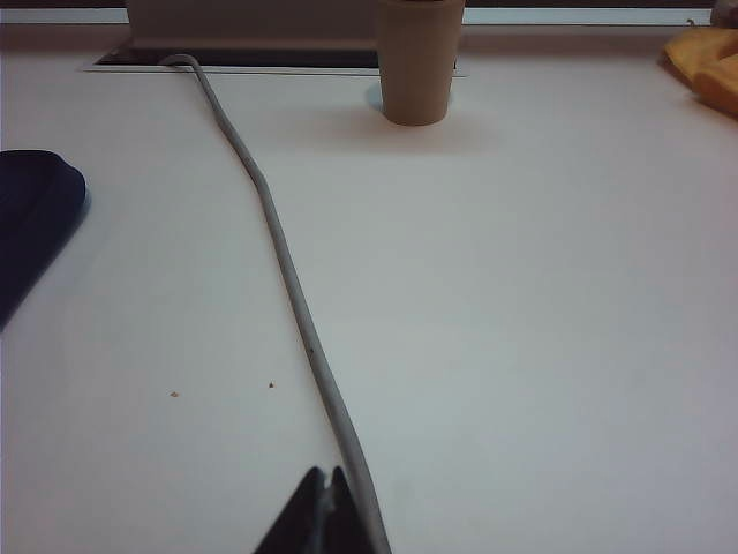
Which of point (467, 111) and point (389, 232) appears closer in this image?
point (389, 232)

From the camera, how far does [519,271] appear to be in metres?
0.289

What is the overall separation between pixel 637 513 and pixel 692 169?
26.9 centimetres

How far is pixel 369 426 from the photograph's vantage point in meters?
0.218

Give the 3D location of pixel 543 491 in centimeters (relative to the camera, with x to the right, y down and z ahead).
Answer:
(6.2, 8.0, 19.6)

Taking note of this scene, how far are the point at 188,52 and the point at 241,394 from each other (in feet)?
1.564

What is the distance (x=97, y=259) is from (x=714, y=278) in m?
0.344

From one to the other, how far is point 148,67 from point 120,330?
38.2cm

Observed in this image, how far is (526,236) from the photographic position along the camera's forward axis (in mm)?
313

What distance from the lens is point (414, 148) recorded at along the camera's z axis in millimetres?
400

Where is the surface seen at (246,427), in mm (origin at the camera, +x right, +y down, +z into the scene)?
(-54, 64, 220)

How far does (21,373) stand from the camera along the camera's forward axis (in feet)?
0.801

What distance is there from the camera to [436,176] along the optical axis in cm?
36.8

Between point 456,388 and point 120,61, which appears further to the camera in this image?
point 120,61

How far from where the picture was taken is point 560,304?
0.884 feet

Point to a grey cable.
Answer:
[281,260]

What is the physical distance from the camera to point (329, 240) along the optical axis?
0.314 m

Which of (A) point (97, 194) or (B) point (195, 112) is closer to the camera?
(A) point (97, 194)
